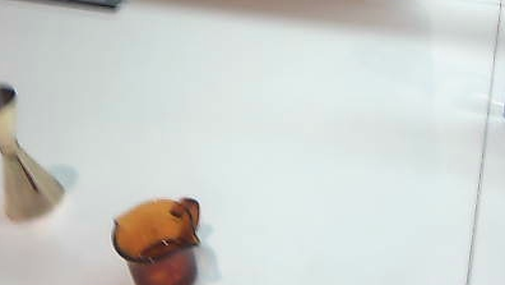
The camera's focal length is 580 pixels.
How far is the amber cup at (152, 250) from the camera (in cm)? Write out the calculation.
Actual span: about 5.4 cm
Edges: (118, 252), (193, 249)
Span in the image = sqrt((193 - 118)^2 + (252 - 249)^2) = 75 px
Depth = focal length * actual span / span in the image = 580 * 5.4 / 75 = 41.8 cm
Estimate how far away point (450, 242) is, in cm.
49.6
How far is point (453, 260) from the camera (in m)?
0.482
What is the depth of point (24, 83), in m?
0.697
